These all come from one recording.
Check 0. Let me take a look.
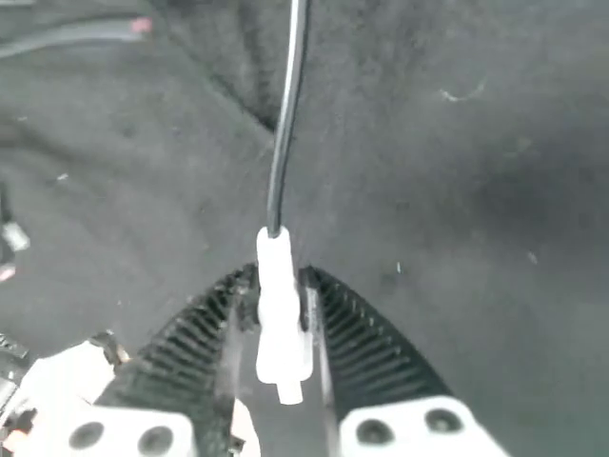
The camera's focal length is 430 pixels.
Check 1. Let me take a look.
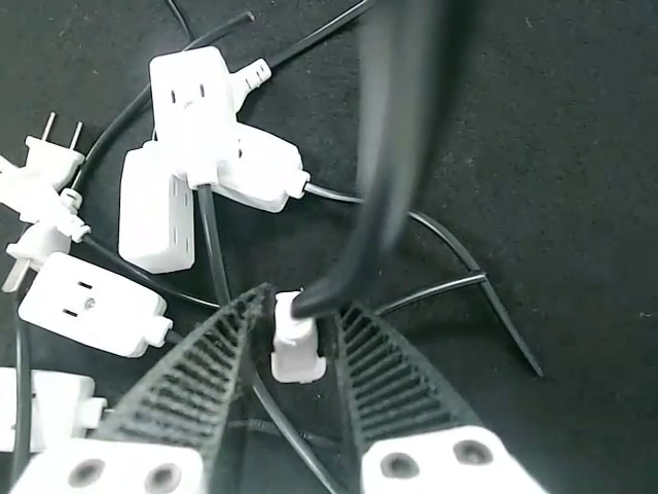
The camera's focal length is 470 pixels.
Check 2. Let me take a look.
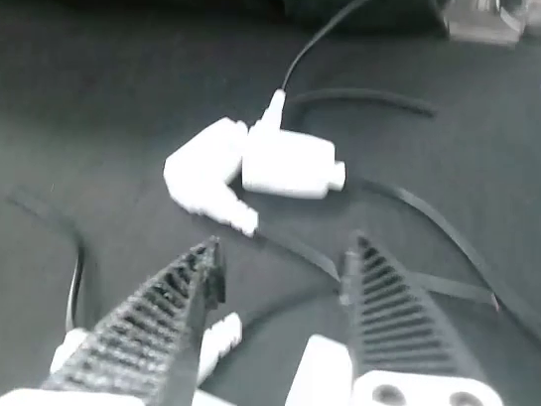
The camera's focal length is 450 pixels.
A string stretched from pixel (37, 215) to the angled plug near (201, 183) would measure 0.11 m.
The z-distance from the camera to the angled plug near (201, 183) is 0.25 m.
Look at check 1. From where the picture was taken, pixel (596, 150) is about 0.21 m away.
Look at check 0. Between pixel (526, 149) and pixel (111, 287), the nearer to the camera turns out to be pixel (526, 149).
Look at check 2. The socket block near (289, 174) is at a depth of 0.25 m.
